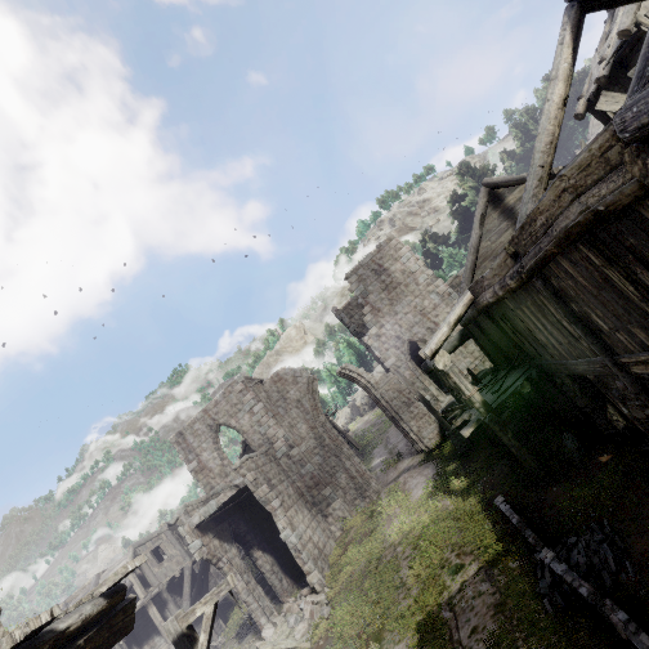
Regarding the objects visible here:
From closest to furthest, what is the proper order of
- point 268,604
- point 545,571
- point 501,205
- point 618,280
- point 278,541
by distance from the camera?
point 618,280, point 545,571, point 501,205, point 268,604, point 278,541

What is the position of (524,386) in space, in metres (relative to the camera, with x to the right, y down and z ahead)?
(5.98, 1.87, 12.38)

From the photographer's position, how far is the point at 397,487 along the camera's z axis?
2160 cm

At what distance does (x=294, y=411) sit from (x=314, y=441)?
2130 mm

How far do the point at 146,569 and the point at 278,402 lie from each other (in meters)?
13.7

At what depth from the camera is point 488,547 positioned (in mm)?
10910

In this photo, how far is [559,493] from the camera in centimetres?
1111

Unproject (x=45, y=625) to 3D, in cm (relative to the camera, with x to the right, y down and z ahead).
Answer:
(-312, 336, 469)

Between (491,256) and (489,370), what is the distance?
670 cm

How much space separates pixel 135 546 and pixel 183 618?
77.7 feet

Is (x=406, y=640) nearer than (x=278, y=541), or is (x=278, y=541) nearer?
(x=406, y=640)

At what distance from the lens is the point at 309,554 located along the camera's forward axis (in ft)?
61.0

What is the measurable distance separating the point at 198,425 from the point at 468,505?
55.8 ft

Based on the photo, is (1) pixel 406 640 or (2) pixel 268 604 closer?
(1) pixel 406 640

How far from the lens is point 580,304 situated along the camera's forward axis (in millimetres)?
7513

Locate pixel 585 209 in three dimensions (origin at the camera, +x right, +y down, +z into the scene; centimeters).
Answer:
(343, -152, 539)

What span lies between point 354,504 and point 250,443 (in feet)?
22.8

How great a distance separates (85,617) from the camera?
542 centimetres

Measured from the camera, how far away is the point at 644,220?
4.81 m

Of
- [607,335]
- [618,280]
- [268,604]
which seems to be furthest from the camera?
[268,604]

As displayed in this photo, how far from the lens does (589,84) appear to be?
69.5 feet

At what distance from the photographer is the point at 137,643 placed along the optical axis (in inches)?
989

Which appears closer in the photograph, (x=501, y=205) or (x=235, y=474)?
(x=501, y=205)
